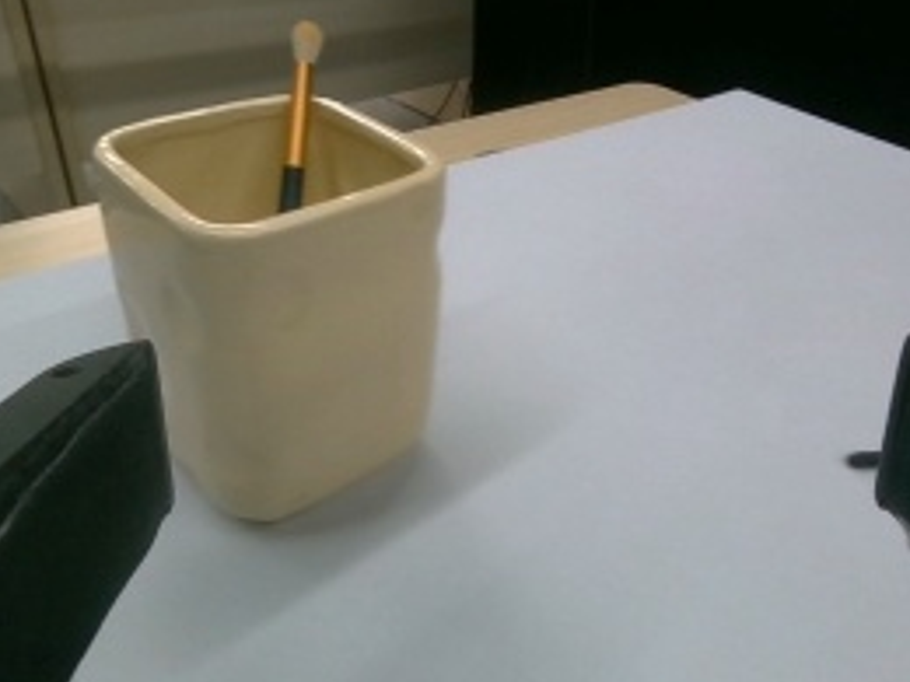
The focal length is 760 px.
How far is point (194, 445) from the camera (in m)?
0.234
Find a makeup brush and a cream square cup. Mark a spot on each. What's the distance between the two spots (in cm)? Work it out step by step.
Makeup brush: pixel (306, 29), depth ≈ 25.0 cm
Cream square cup: pixel (281, 302), depth ≈ 19.3 cm
Difference across the image ≈ 9.2 cm
Depth difference = 25.0 - 19.3 = 5.7 cm
Total distance = sqrt(difference across the image^2 + depth difference^2) = sqrt(9.2^2 + 5.7^2) = 10.8 cm
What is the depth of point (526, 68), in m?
1.471
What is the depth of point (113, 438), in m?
0.074
